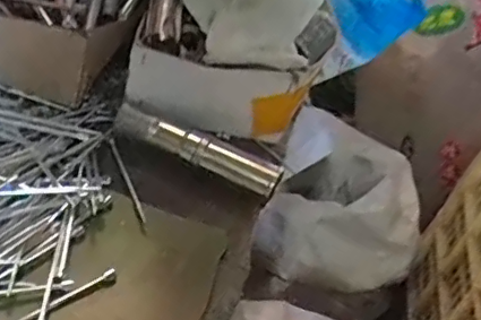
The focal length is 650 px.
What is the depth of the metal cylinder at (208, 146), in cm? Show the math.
Endpoints: (117, 112), (277, 184)
True size ≈ 12.2 cm
Size in the image = √((277 - 117)² + (184 - 112)²) = 175 px
Distance from the camera = focal length · true size / size in the image = 650 · 12.2 / 175 = 45.3 cm
